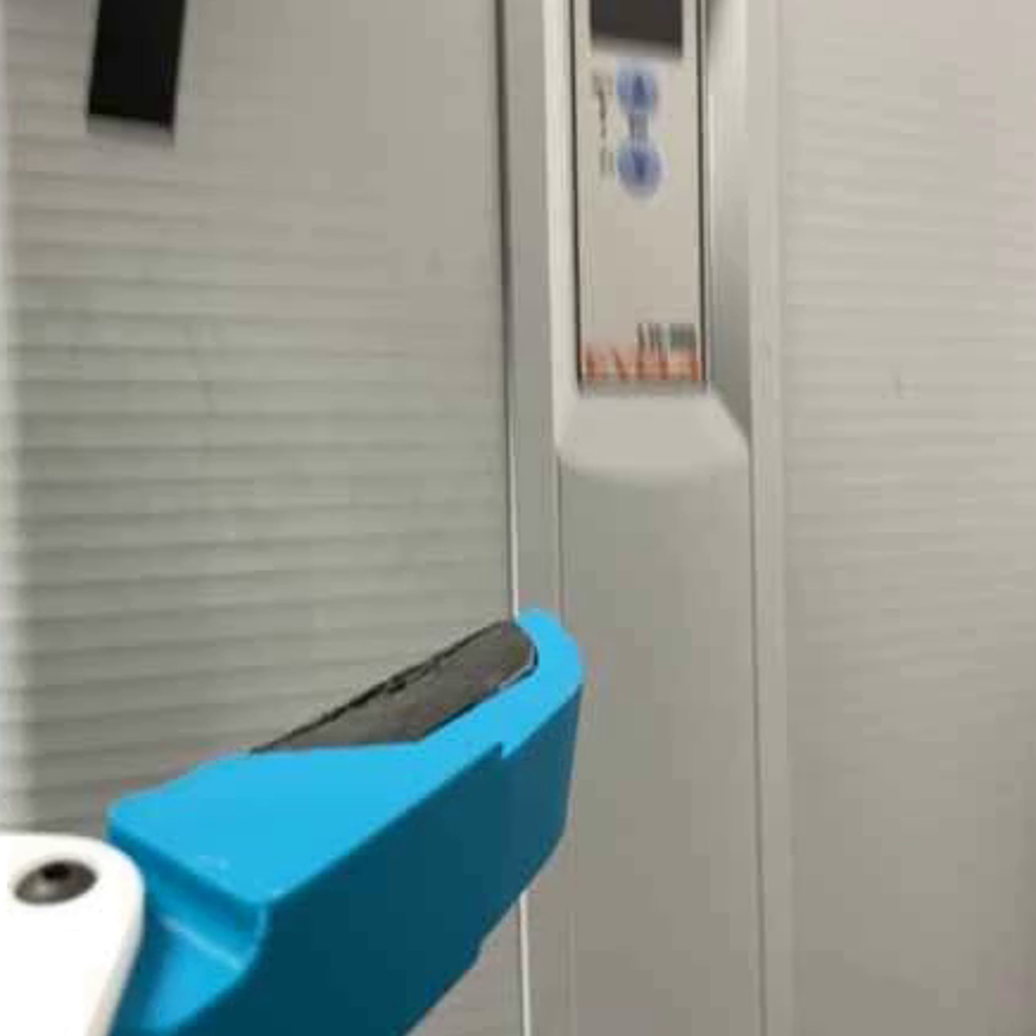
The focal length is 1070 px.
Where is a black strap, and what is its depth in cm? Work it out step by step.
Location: (139, 41)
Edges: (96, 29), (181, 38)
Span in the image = √((181 − 96)² + (38 − 29)²) = 85 px
Real span ≈ 1.8 cm
Depth = focal length × real span / span in the image = 1070 × 1.8 / 85 = 22.7 cm
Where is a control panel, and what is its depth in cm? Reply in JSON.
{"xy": [642, 181], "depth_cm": 27.4}
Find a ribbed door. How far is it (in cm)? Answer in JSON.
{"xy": [248, 419], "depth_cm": 23.7}
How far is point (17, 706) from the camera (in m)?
0.228
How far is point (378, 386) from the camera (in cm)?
24.7
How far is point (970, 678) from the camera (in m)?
0.322
